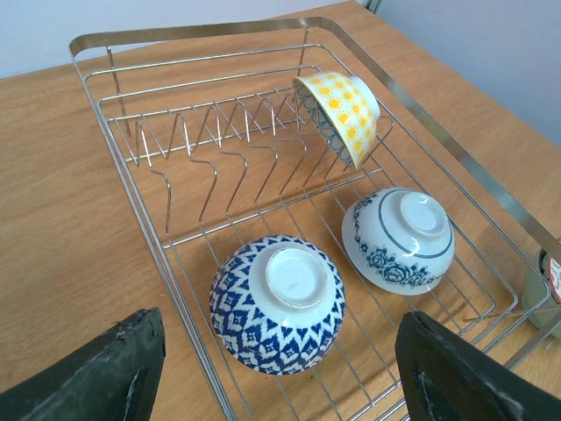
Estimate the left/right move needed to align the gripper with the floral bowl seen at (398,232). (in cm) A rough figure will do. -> Around 11 centimeters right.
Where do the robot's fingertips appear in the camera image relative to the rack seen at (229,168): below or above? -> In the camera image, the robot's fingertips are below the rack seen at (229,168).
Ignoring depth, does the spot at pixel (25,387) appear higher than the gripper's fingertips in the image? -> No.
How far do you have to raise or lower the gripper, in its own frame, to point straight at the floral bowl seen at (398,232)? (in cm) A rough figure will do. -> The gripper should go 8 centimeters down.
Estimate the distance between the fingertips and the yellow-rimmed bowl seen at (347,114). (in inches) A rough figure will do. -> I'd put it at 11 inches.
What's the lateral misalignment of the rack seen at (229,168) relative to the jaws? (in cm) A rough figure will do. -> 6 centimeters left, more or less.
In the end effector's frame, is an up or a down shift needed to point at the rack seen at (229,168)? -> It's down in the gripper's frame.
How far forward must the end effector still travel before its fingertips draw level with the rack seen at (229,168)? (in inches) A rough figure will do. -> 12 inches more.
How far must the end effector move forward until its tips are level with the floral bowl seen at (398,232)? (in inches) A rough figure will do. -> 8 inches ahead.
